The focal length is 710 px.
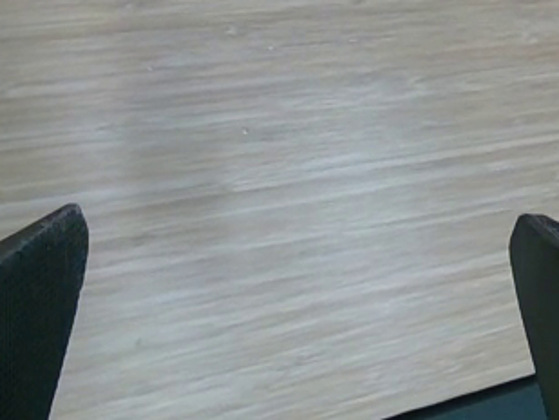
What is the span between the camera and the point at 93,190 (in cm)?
32.3

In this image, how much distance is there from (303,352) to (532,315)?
230mm

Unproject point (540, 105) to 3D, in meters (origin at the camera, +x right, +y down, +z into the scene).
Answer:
(0.147, -0.059, 0.390)

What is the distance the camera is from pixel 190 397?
0.34 metres

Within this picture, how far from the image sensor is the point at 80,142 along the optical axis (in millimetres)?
319

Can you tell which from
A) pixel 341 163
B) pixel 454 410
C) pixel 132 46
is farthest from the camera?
pixel 454 410

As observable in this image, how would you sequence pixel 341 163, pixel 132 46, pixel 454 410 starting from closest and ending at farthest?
pixel 132 46 < pixel 341 163 < pixel 454 410

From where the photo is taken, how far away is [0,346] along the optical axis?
11.1cm

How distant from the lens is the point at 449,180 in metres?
0.38

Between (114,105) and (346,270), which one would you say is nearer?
(114,105)

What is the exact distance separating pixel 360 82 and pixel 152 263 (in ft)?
0.44

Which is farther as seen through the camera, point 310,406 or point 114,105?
point 310,406

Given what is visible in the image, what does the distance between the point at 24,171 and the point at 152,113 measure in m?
0.06

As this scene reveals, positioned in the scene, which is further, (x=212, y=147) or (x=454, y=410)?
(x=454, y=410)

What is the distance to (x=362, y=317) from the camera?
368mm

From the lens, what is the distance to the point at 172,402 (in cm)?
34.2

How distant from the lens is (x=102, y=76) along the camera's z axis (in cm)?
32.0

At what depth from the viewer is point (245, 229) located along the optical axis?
345mm

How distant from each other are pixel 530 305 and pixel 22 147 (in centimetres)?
24.1

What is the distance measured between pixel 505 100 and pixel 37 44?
0.24 metres

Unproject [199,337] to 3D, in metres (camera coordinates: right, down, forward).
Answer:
(-0.037, 0.059, 0.343)

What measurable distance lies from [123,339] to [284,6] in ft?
0.57

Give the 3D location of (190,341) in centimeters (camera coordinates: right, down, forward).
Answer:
(-4.1, 6.0, 34.2)
